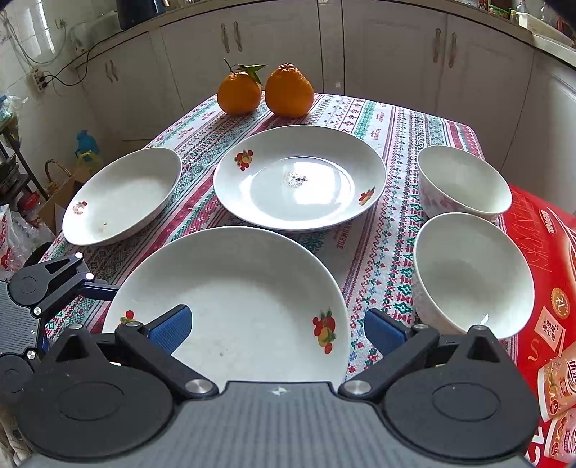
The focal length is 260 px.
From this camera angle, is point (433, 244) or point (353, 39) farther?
point (353, 39)

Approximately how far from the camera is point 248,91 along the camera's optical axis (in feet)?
1.30

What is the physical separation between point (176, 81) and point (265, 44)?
0.52 metres

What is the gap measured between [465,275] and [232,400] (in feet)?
0.71

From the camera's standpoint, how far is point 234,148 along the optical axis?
30.1 cm

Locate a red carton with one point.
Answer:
(547, 288)

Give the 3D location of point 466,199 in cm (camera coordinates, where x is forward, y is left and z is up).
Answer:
(24.5, -21.1, 5.3)

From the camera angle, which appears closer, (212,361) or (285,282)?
(212,361)

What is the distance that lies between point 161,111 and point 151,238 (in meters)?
1.35

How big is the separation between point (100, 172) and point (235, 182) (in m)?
0.22

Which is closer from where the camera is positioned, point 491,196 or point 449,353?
point 449,353

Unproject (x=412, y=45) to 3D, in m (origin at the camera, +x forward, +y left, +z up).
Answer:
(0.655, -0.473, 0.713)

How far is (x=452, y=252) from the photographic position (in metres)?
0.19

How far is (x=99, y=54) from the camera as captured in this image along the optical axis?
0.98m

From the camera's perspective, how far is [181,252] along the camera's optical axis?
21.7 centimetres

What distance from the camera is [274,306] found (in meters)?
0.20

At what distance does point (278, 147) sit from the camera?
323mm

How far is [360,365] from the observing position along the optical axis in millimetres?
170
